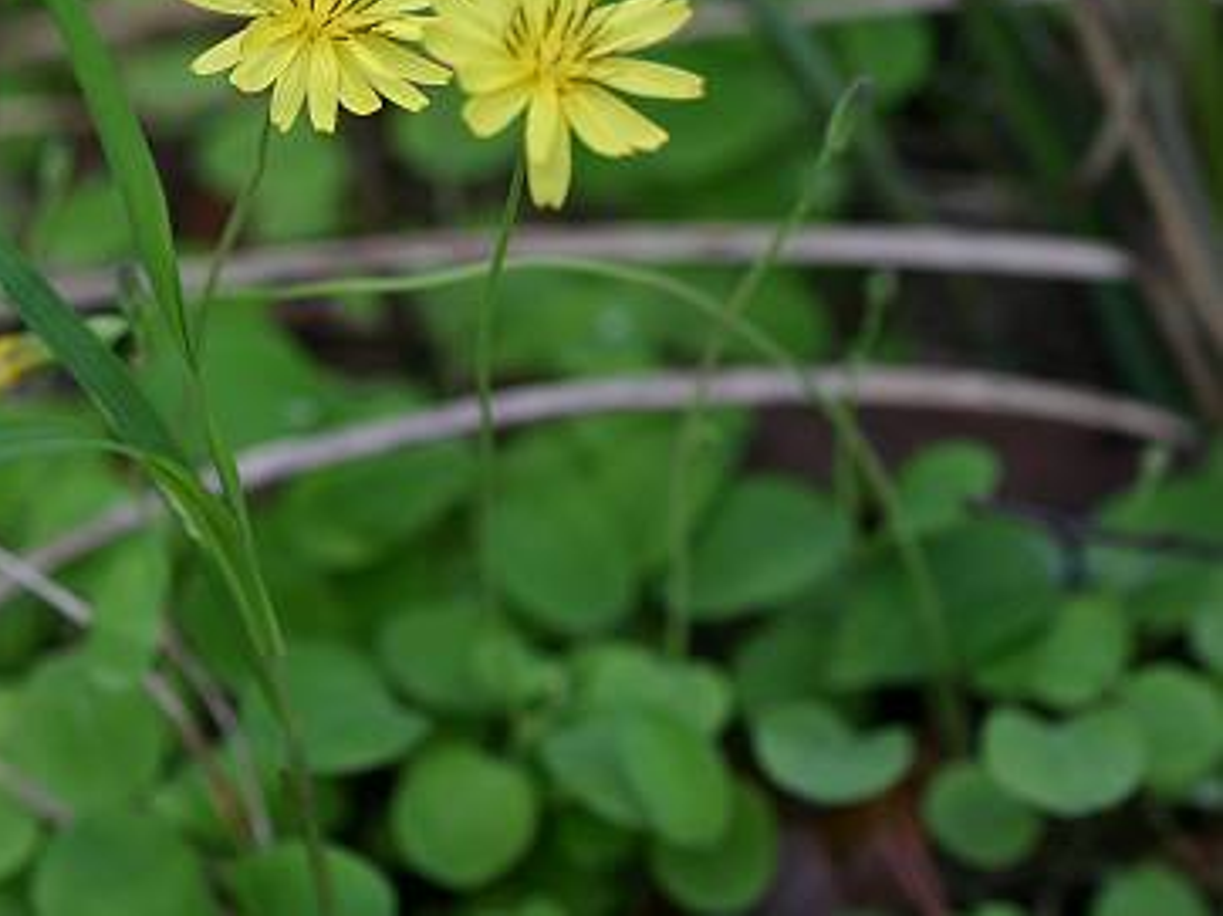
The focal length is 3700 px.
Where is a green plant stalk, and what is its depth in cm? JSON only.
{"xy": [758, 346], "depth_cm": 36.6}
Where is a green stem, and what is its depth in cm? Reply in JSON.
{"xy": [701, 407], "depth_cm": 36.7}
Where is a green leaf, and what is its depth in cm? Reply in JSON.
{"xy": [967, 593], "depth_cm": 38.9}
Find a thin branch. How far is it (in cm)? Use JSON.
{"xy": [552, 407], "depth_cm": 41.1}
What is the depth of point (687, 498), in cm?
40.0
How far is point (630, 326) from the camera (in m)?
0.43
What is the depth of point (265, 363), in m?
0.42
